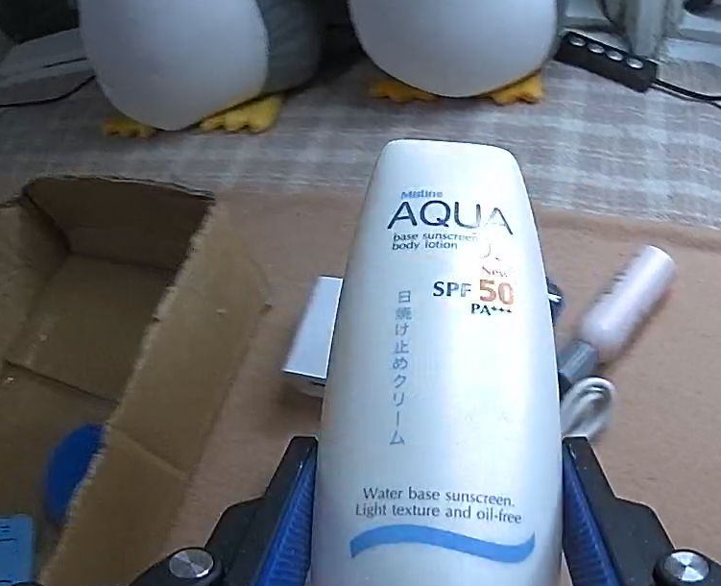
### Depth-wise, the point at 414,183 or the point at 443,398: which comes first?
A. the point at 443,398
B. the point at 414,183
A

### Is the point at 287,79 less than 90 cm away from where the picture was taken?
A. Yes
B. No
A

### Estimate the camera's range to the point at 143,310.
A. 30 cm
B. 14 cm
A

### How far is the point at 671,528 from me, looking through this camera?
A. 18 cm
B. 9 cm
A

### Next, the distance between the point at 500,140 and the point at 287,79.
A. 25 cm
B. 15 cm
B

